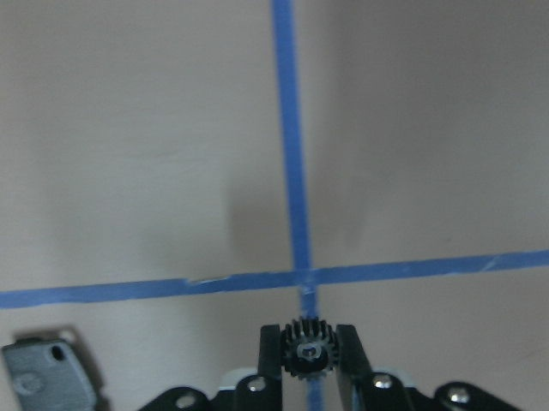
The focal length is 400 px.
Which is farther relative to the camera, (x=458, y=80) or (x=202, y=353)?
(x=202, y=353)

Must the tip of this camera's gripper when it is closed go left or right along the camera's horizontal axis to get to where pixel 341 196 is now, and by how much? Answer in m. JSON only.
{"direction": "right", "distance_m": 0.022}

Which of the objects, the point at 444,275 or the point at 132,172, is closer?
the point at 132,172

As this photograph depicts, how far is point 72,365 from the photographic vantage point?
210 mm

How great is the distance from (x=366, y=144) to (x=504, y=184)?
7.9 cm

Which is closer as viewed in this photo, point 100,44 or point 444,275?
point 100,44

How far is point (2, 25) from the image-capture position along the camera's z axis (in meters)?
0.180

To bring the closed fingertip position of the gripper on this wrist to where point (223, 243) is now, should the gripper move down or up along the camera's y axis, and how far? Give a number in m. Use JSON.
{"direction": "up", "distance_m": 0.038}

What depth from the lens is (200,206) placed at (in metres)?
0.205

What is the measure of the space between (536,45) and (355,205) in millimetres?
119

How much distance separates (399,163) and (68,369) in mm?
206

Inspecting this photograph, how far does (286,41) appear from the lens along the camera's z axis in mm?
189

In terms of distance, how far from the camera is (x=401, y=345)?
0.755 ft

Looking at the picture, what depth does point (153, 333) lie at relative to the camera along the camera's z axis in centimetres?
21.9

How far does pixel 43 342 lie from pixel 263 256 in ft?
0.407

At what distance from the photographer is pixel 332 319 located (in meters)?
0.224

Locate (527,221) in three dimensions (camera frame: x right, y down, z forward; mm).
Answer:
(138, 8, 218)

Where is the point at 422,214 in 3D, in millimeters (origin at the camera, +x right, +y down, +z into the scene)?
(78, 4, 213)

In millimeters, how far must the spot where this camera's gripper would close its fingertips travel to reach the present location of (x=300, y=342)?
22

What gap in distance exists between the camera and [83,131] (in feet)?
0.633

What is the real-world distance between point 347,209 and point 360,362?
0.320 feet

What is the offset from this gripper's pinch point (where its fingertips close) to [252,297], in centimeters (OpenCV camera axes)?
(-2.6, -0.8, 5.8)

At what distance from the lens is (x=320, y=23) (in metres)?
0.189

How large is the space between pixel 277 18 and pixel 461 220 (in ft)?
0.463

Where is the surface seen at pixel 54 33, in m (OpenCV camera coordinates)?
(-0.102, -0.080, 0.182)
